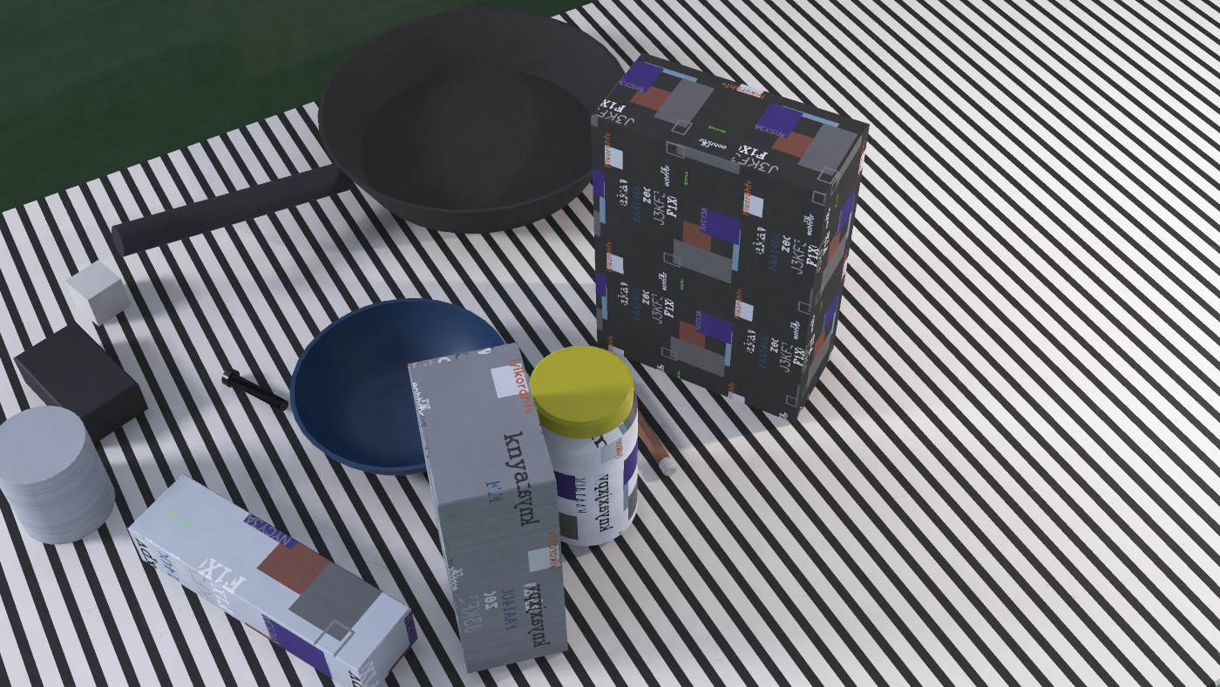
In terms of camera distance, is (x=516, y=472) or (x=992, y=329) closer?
(x=516, y=472)

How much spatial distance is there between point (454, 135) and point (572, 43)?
12.3 cm

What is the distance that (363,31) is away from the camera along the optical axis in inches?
56.26

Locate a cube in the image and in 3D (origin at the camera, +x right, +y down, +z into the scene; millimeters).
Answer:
[98,293], at (-356, -35, 1002)

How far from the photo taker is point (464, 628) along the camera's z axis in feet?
2.622

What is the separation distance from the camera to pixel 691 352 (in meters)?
0.954

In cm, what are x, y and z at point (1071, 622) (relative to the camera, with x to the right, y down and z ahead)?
(27.4, 16.6, 85.6)

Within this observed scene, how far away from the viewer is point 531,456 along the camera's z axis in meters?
0.726

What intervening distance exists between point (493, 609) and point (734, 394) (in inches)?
9.92

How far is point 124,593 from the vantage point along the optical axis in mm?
876

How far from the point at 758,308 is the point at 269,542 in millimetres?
327

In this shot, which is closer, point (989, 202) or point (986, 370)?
point (986, 370)

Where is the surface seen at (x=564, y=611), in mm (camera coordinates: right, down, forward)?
(-26, 151, 813)

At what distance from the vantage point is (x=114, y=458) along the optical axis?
0.943 meters

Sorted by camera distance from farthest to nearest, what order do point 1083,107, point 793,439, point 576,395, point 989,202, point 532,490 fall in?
1. point 1083,107
2. point 989,202
3. point 793,439
4. point 576,395
5. point 532,490

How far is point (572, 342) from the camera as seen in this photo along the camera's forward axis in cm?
100.4

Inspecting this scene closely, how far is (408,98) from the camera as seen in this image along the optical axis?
46.08 inches

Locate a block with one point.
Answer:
(82, 380)

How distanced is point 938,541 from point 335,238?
19.26 inches
